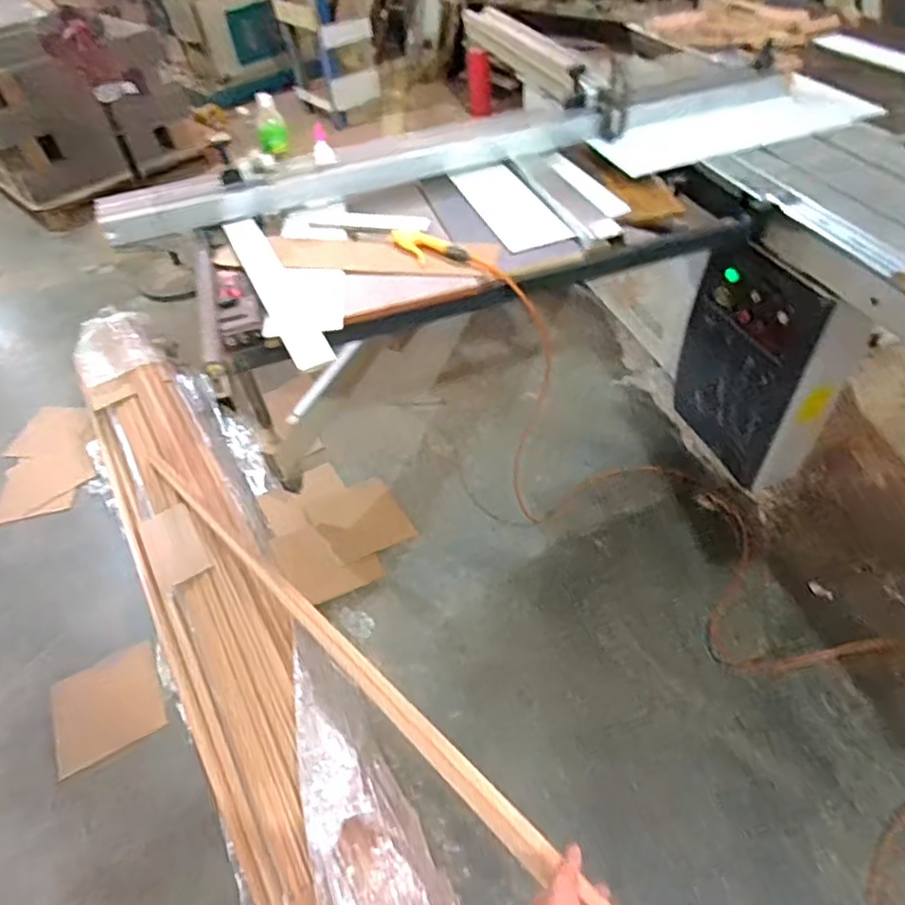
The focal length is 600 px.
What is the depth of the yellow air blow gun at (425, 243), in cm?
127.2
